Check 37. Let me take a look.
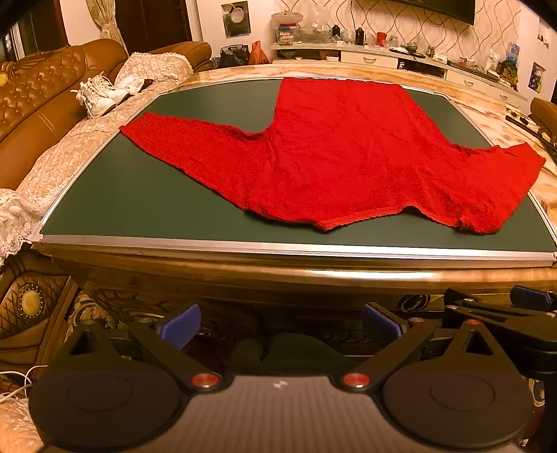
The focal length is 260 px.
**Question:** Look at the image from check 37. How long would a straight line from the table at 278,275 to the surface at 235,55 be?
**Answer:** About 226.2 cm apart.

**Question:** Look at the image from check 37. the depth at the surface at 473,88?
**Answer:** About 158.4 cm.

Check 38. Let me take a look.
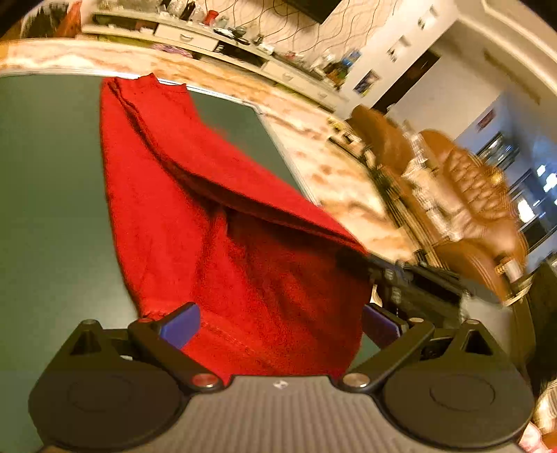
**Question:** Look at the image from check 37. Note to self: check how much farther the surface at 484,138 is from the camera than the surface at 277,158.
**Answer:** Estimated 7.8 cm.

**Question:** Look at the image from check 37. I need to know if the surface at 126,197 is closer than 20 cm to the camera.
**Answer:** nope

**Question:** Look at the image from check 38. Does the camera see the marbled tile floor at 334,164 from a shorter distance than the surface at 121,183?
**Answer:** nope

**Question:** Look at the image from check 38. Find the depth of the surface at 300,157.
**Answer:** Its depth is about 52.7 cm.

